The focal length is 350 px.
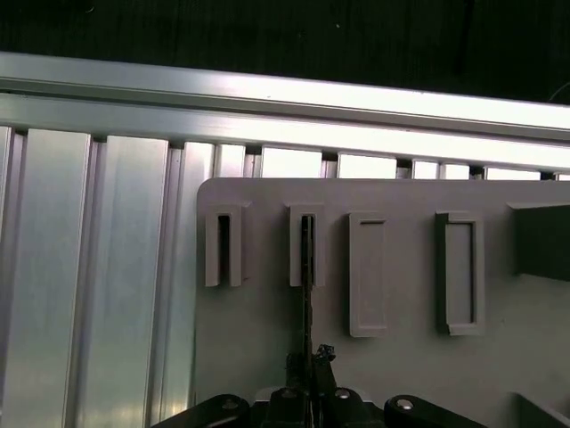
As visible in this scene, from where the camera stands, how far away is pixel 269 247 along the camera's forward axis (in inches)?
6.86

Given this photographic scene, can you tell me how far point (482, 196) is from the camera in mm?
180

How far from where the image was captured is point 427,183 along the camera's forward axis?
178mm

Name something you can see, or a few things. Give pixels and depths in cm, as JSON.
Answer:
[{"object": "tray", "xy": [391, 375], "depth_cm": 17.6}]

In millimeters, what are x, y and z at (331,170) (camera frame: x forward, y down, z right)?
(185, -25, 25)

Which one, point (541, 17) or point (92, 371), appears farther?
point (541, 17)

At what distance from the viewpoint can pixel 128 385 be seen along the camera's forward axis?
17.7cm

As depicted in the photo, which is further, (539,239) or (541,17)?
(541,17)

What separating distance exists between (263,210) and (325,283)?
48 millimetres

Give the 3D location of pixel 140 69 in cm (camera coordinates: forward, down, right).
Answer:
(17.7, -7.6, -7.3)

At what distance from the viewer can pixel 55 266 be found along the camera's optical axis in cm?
17.6

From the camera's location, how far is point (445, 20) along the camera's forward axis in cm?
102.5

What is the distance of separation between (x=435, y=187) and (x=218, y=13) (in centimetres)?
101.2

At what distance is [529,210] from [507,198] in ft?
0.04

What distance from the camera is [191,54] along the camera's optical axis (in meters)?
0.98

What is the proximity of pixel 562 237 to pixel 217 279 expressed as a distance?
0.15 metres

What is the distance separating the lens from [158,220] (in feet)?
0.58
